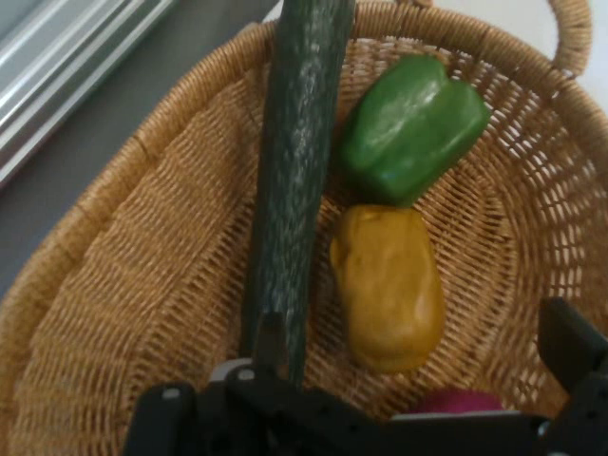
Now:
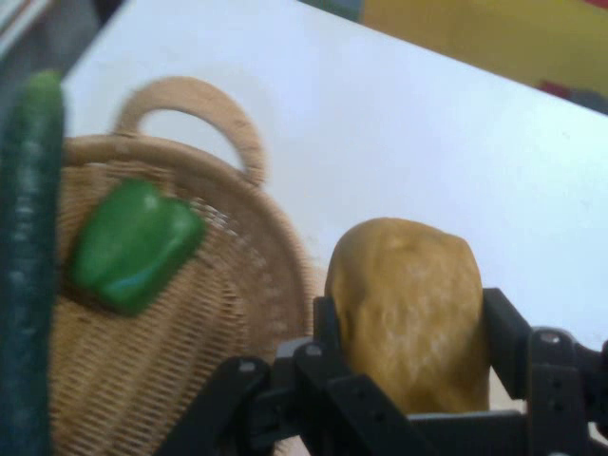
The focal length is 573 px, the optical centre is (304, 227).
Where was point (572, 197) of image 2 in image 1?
out of view
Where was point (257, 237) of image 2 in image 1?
[548, 146]
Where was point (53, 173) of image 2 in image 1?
[346, 30]
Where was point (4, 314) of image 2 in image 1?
[281, 178]
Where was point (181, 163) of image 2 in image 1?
[472, 46]
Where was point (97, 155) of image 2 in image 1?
[375, 27]
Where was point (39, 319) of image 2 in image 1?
[313, 192]
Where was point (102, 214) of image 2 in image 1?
[384, 88]
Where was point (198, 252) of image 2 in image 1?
[460, 159]
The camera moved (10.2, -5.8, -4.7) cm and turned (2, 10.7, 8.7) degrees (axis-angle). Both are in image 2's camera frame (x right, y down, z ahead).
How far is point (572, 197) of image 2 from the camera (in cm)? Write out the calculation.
Match in image 1: out of view, so can't triangulate
Depth by eye ≈ 48.2 cm
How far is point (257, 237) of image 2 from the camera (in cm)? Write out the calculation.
Match in image 1: (548, 146)
Lens distortion: small
With the camera's turn undone = (548, 146) rotated by (-2, -10.7, -8.7) degrees = (417, 144)
Disparity in x = 417 - 257 = 160 px
Pixels from centre = 417 - 304 = 113 px
Depth = (focal length * move right - pixels from centre * move ahead) / disparity = (573 * 10.2 - 113 * (-4.7)) / 160 = (5844.6 - (-531.1)) / 160 = 6375.7 / 160 = 39.8 cm
